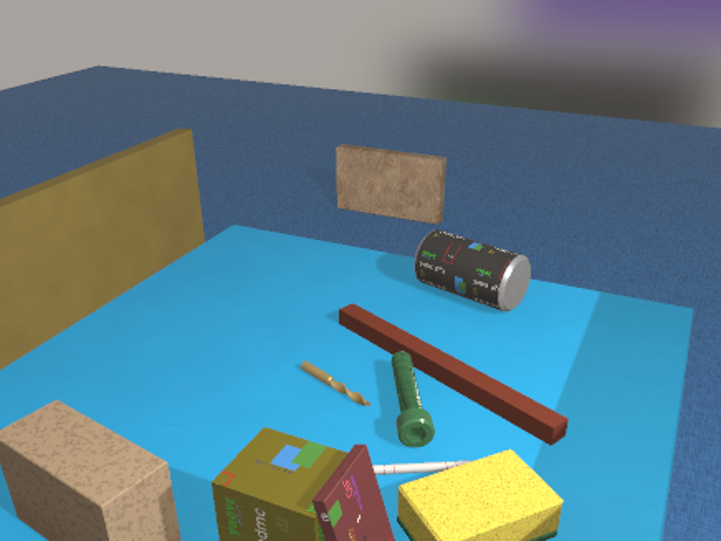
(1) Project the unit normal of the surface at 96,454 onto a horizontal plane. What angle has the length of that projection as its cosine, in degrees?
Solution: 90°
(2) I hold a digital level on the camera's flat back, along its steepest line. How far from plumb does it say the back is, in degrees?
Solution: 25°
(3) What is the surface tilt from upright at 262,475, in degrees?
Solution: 90°
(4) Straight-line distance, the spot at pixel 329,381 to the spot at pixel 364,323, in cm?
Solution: 10 cm
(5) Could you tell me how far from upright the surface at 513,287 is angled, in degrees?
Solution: 1°
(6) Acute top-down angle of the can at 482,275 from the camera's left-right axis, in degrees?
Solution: 40°
